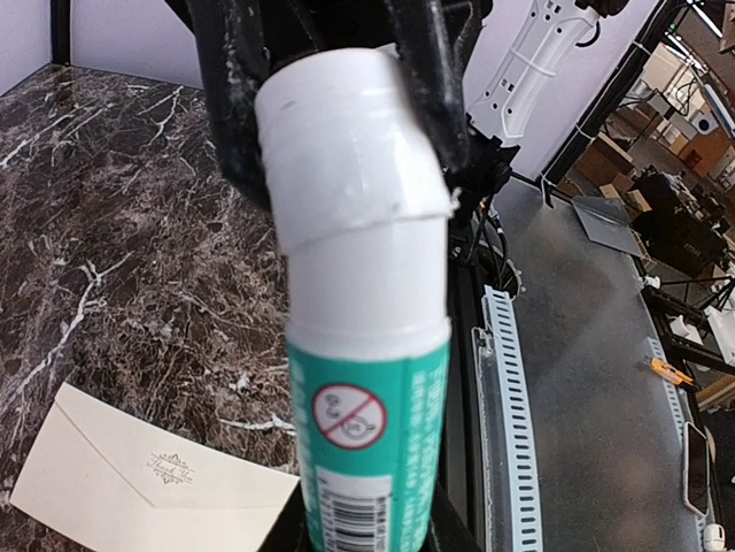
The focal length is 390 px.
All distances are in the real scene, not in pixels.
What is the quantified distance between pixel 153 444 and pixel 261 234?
0.798ft

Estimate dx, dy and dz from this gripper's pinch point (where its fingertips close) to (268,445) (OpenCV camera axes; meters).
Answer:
(-0.073, 0.077, 0.192)

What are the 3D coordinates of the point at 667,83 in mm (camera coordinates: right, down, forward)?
(3538, -2217, 3145)

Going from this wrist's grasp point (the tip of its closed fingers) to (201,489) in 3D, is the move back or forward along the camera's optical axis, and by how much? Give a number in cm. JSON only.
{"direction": "forward", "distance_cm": 15.0}

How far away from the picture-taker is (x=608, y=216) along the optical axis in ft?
2.525

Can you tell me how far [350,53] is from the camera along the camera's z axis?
0.042m

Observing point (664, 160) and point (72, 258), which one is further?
point (664, 160)

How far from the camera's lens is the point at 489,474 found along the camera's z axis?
12.71 inches

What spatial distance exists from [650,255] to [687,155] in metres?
2.335

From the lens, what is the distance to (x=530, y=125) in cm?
65.3

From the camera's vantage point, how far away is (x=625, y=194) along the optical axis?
2903 millimetres

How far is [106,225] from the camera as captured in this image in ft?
1.152

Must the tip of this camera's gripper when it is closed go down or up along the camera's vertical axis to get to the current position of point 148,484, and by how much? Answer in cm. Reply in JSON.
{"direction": "down", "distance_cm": 9.4}

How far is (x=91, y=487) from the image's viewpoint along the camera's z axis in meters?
0.210

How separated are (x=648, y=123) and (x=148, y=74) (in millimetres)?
5362

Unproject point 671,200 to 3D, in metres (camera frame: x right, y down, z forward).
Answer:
(2.652, -0.653, 2.565)

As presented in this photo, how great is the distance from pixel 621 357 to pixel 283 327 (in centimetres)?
49.5

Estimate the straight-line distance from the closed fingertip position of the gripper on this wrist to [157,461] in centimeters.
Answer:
22.6

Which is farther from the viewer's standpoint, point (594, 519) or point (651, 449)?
point (651, 449)

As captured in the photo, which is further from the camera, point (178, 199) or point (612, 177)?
point (612, 177)

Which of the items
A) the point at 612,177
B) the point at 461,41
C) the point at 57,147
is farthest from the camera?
the point at 612,177

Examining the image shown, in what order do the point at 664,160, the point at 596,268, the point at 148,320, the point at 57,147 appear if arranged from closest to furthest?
the point at 148,320, the point at 57,147, the point at 596,268, the point at 664,160

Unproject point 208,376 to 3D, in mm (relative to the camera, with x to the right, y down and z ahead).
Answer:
(-123, 81, 301)

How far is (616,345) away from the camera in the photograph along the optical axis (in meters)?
0.510

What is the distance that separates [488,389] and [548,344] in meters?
0.132

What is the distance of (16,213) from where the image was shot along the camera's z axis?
314mm

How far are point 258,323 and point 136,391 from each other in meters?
0.126
